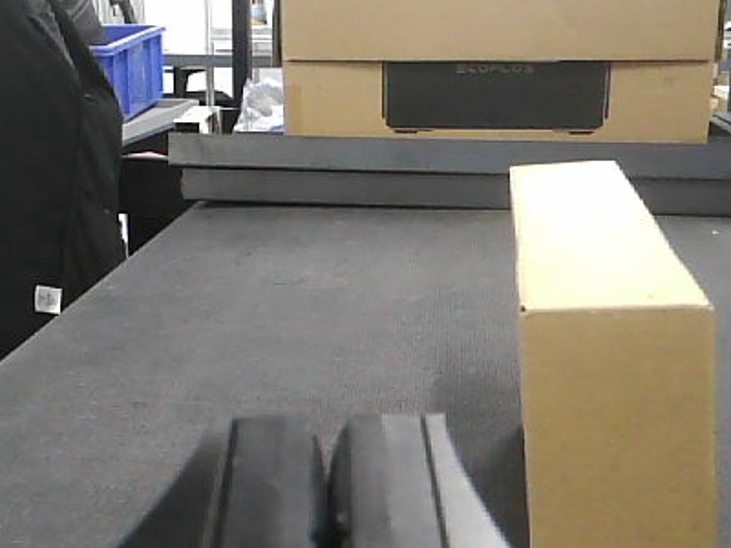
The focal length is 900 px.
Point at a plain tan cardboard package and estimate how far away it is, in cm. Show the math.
Location: (614, 316)
Edge pixels: (525, 434), (713, 425)
Span in pixels = √((713 - 525)² + (434 - 425)²) = 188 px
Physical span ≈ 5.2 cm
Depth = focal length · physical span / span in pixels = 900 · 5.2 / 188 = 24.9 cm
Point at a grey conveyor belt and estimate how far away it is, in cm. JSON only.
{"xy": [318, 313], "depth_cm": 68.1}
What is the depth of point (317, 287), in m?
0.739
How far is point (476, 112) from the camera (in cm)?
97.4
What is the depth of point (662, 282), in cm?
27.2
